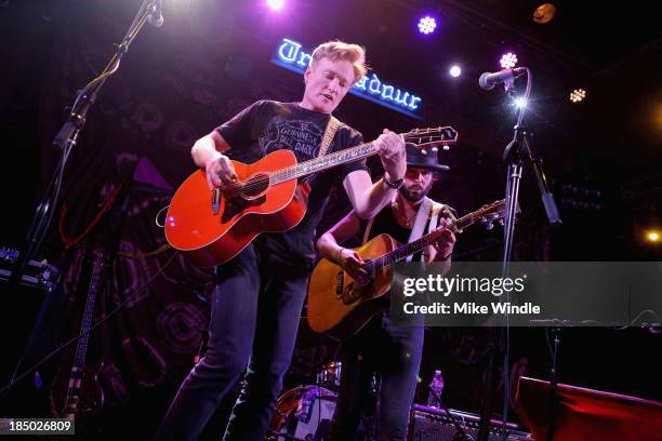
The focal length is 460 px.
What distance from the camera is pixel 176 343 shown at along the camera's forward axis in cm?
570

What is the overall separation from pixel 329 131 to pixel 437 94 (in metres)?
5.86

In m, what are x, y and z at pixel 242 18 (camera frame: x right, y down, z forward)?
(-1.34, -3.07, 6.96)

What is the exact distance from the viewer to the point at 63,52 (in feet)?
19.5

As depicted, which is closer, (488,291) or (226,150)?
(226,150)

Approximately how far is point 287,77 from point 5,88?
367cm

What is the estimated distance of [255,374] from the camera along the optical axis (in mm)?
2326

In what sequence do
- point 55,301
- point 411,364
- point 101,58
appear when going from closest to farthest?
point 411,364
point 55,301
point 101,58

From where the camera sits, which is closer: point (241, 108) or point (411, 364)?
point (411, 364)

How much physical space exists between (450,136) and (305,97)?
0.98 meters

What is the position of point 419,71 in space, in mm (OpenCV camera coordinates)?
(1544, -2606, 8016)

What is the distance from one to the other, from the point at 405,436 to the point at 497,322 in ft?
4.24

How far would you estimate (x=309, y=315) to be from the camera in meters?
4.18

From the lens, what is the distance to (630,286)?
8555 mm

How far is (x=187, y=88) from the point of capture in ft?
21.4

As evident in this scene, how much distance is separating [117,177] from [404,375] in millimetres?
4542

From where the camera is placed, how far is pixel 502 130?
8.44m

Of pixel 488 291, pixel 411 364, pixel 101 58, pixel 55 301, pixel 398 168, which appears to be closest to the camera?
pixel 398 168

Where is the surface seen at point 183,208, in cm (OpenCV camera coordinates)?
(-89, -7, 275)

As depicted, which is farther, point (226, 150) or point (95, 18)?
point (95, 18)

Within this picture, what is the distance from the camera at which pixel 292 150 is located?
274cm

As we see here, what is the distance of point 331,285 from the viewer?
4047mm

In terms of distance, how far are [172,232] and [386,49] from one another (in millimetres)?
6112
